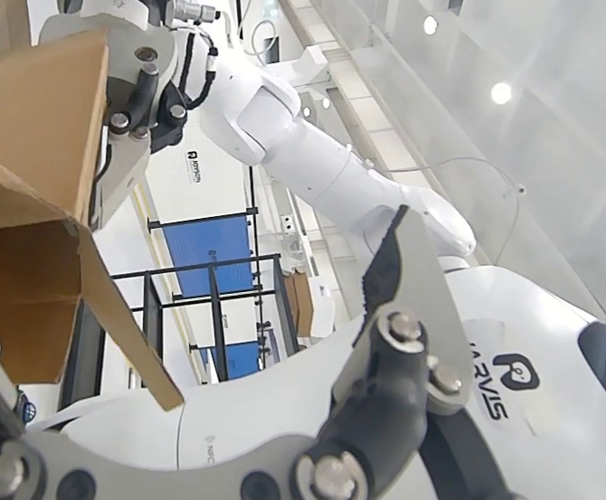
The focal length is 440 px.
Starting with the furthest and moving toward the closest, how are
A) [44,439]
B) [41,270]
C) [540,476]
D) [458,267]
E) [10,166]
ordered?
[458,267] > [540,476] > [41,270] > [10,166] > [44,439]

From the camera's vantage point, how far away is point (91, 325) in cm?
221.8

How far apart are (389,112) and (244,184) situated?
2.90 meters

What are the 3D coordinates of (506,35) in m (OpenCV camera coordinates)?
(1.883, -1.992, 4.371)

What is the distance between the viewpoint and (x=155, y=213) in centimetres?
403.1

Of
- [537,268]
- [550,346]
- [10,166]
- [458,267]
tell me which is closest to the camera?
[10,166]

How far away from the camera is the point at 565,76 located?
4010mm

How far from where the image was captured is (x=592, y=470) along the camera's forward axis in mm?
402

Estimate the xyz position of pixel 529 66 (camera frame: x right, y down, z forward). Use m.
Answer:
(1.994, -1.633, 4.256)

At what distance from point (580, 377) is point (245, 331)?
150.90 inches

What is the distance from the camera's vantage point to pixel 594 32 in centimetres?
367.3

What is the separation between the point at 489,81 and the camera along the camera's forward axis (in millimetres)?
4707

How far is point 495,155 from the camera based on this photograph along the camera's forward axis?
4.96 meters

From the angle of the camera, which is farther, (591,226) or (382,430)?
(591,226)

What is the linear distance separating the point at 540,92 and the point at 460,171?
128.0 cm

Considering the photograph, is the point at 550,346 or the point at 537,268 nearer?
the point at 550,346

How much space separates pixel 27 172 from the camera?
11.9 cm

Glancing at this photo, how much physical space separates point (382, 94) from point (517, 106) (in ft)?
6.44

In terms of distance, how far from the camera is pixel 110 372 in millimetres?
2546

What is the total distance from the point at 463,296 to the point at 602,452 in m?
0.16

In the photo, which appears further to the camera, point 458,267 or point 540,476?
point 458,267

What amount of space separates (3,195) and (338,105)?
657.5 centimetres

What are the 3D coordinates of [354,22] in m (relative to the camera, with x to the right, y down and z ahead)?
(0.773, -3.206, 6.164)
